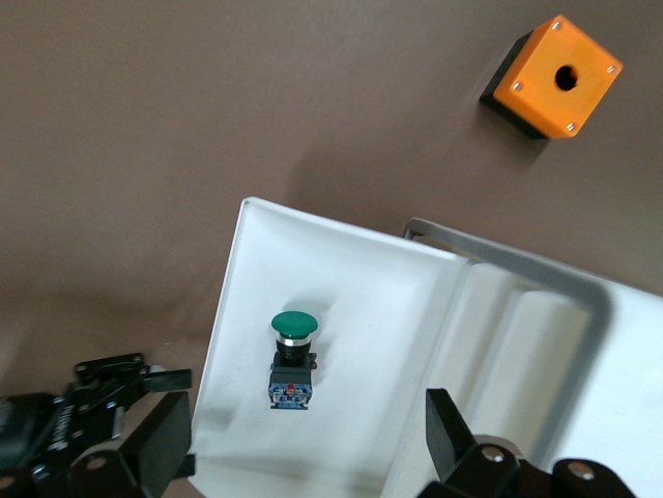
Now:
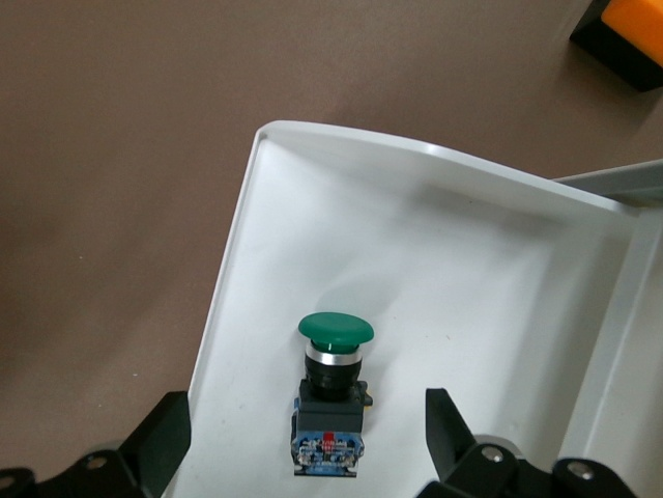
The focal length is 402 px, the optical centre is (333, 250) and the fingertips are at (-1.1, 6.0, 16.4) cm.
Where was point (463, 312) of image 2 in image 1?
[379, 310]
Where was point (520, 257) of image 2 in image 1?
[416, 275]
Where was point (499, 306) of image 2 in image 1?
[402, 306]
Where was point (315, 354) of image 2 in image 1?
[281, 339]
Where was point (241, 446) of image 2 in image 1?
[240, 391]
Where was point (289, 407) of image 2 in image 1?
[268, 368]
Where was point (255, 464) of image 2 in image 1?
[248, 402]
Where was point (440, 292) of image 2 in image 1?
[364, 298]
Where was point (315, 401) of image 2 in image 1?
[282, 366]
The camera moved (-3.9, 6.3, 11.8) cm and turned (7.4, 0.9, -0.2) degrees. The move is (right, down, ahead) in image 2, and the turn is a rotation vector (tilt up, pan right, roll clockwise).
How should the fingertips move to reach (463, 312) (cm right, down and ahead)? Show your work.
Same point in image 1: (379, 310)
Lens distortion: small
Corrected for the turn = (379, 310) rotated by (-7.4, -0.9, 0.2) degrees = (374, 364)
Disparity in x = 374 − 463 = -89 px
Pixels from centre = 374 − 333 = 41 px
Depth = (focal length × move right − pixels from centre × move ahead) / disparity = (402 × (-3.9) − 41 × 11.8) / (-89) = (-1567.8 − 483.8) / (-89) = -2051.6 / (-89) = 23.1 cm
Right of the camera = (x − centre x) × depth / focal length = (463 − 333) × 23.1 / 402 = 7.5 cm
Down from the camera = (y − centre y) × depth / focal length = (312 − 250) × 23.1 / 402 = 3.6 cm
From the fingertips = (right, down, depth) − fingertips = (7.5, 3.6, 23.1) − (-1.1, 6.0, 16.4) = (8.6, -2.4, 6.7) cm
Is that point where the fingertips would close? no
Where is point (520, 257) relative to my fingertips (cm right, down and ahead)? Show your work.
Same point in image 1: (416, 275)
Lens distortion: small
Corrected for the turn = (416, 275) rotated by (-7.4, -0.9, 0.2) degrees = (411, 328)
Disparity in x = 411 − 520 = -109 px
Pixels from centre = 411 − 333 = 78 px
Depth = (focal length × move right − pixels from centre × move ahead) / disparity = (402 × (-3.9) − 78 × 11.8) / (-109) = (-1567.8 − 920.4) / (-109) = -2488.2 / (-109) = 22.8 cm
Right of the camera = (x − centre x) × depth / focal length = (520 − 333) × 22.8 / 402 = 10.6 cm
Down from the camera = (y − centre y) × depth / focal length = (257 − 250) × 22.8 / 402 = 0.4 cm
From the fingertips = (right, down, depth) − fingertips = (10.6, 0.4, 22.8) − (-1.1, 6.0, 16.4) = (11.7, -5.6, 6.4) cm
Is that point where the fingertips would close? no
